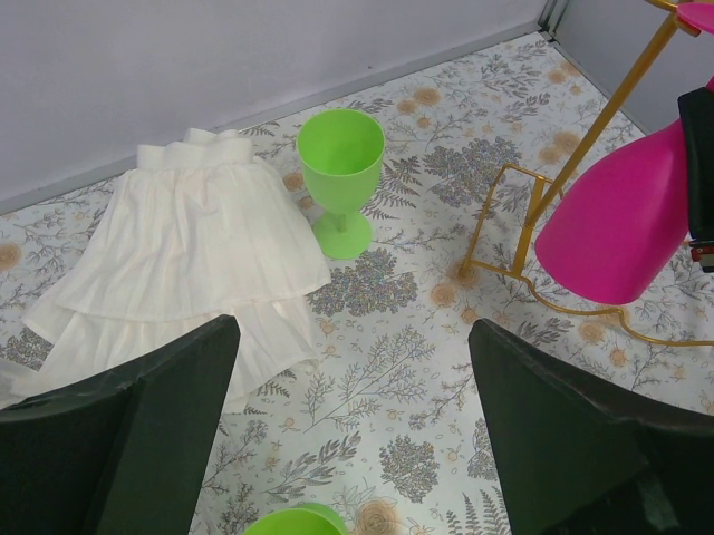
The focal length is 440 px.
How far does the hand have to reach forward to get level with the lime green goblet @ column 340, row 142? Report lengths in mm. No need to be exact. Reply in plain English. To be level with the lime green goblet @ column 340, row 142, the gripper must still advance 308 millimeters.
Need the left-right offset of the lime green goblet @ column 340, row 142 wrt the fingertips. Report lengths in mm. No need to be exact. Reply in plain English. The side offset from the fingertips to the lime green goblet @ column 340, row 142 works out to 15 millimeters left.
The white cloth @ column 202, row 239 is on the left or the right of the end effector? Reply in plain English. To reach the white cloth @ column 202, row 239, the hand has to go left.
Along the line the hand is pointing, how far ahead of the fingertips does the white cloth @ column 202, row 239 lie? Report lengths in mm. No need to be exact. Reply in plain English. The along-axis distance from the fingertips to the white cloth @ column 202, row 239 works out to 252 millimeters.
